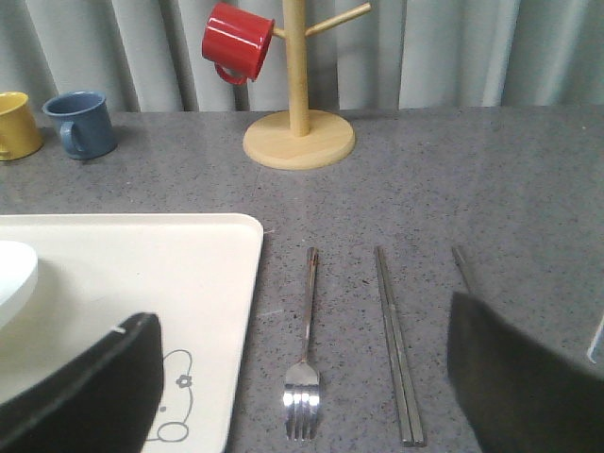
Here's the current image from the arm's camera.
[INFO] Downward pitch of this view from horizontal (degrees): 39
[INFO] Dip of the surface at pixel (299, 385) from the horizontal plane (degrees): 1
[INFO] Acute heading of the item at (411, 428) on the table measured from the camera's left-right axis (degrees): 90
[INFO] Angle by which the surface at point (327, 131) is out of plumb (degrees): 89
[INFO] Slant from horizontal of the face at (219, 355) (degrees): 0
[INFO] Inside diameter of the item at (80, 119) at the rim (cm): 6.5
